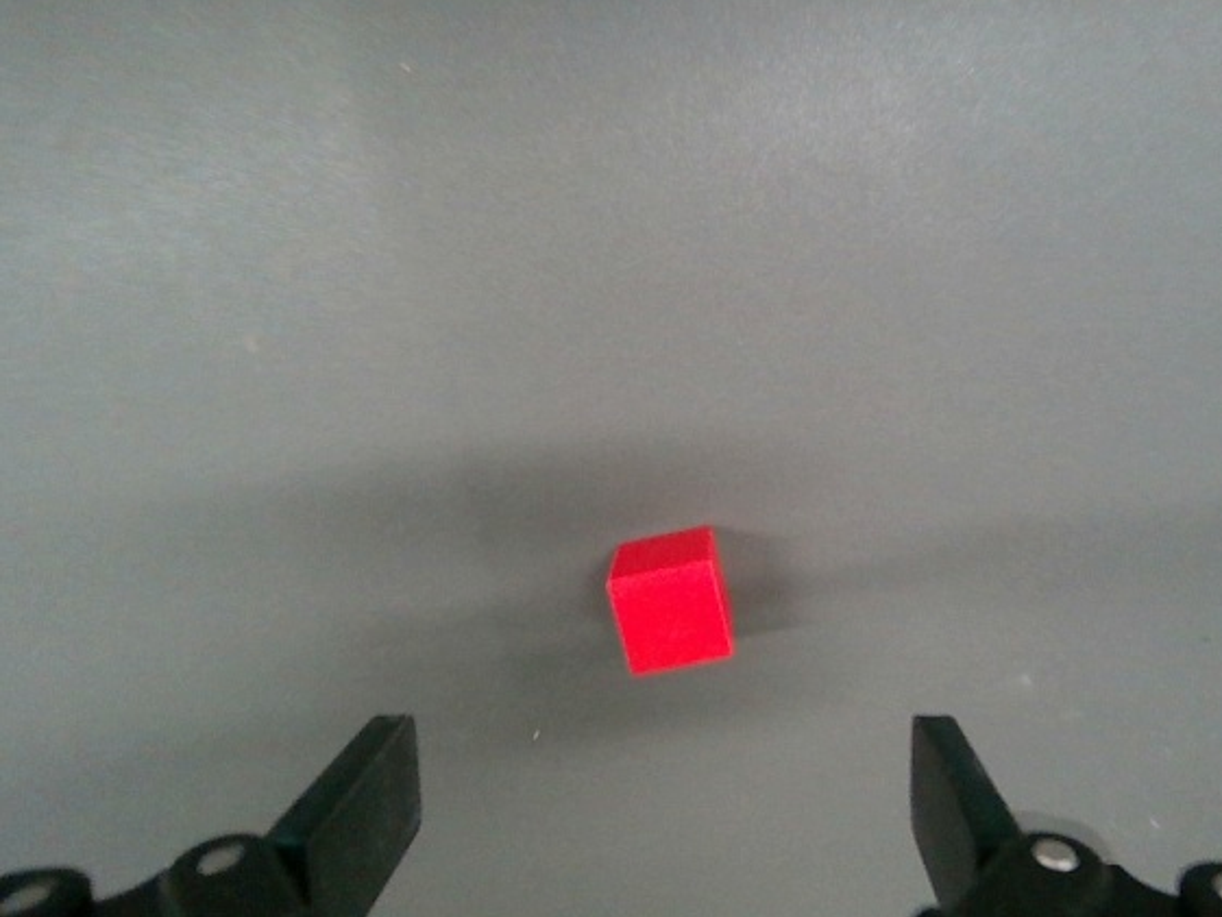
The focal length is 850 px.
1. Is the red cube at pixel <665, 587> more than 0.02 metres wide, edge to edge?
Yes
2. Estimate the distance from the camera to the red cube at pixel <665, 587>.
It's about 0.270 metres away.
